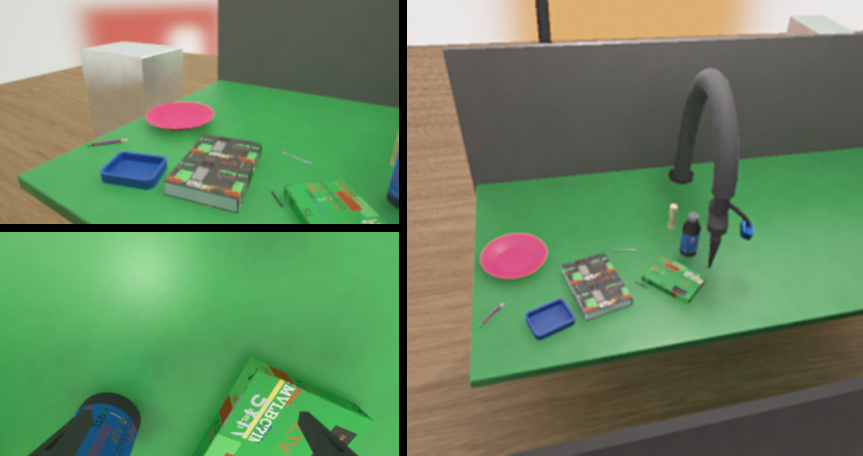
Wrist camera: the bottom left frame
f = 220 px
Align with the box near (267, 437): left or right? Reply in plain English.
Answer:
The side of the gripper that the box near (267, 437) is on is the right.
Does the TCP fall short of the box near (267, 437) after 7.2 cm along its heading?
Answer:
No.
